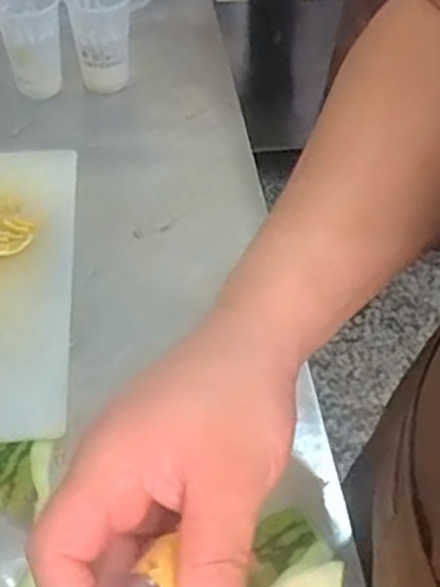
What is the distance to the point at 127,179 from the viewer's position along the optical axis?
0.865 metres

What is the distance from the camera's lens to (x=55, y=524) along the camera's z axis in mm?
265

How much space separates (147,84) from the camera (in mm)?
1019

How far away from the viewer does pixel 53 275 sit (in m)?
0.753

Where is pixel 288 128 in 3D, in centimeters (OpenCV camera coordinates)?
(19.2, -45.9, 198.7)

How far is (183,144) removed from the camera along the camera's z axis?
91.2 centimetres

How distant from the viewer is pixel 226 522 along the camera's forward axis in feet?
0.888

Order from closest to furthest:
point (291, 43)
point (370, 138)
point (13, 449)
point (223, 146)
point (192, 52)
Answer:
point (370, 138)
point (13, 449)
point (223, 146)
point (192, 52)
point (291, 43)

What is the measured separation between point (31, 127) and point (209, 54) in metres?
0.771

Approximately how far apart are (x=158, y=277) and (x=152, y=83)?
38.0 centimetres

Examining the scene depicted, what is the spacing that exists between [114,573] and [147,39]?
129.0cm

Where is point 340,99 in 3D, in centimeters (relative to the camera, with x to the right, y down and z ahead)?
(6.4, -10.4, 38.3)

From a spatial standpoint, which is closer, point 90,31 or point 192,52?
point 90,31

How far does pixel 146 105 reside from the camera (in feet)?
3.174

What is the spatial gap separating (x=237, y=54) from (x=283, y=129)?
0.319 meters

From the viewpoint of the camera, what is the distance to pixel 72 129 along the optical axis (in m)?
0.928

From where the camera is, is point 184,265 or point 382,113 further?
point 184,265

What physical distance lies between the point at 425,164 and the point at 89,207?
52.5 cm

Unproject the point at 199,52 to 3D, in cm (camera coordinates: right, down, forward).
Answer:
(-4.5, -53.8, 157.7)

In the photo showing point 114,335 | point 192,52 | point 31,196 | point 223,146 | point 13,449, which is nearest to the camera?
point 13,449

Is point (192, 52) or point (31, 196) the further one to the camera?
point (192, 52)

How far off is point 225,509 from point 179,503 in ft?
0.065

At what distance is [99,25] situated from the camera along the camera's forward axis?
87.4 centimetres
